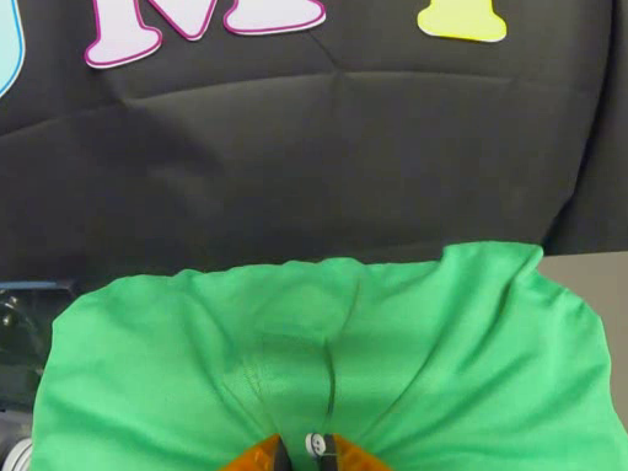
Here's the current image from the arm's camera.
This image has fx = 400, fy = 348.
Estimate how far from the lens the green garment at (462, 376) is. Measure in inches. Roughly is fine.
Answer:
Its depth is about 6 inches.
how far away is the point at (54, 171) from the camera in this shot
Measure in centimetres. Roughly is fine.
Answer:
Somewhere near 58 centimetres.
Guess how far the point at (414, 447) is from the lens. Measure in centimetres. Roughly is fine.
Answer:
Somewhere near 13 centimetres.
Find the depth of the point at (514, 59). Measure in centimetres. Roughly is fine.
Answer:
Around 55 centimetres.
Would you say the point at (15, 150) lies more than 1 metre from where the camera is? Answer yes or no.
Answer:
No.
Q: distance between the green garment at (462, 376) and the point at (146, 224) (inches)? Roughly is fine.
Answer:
The distance is about 25 inches.
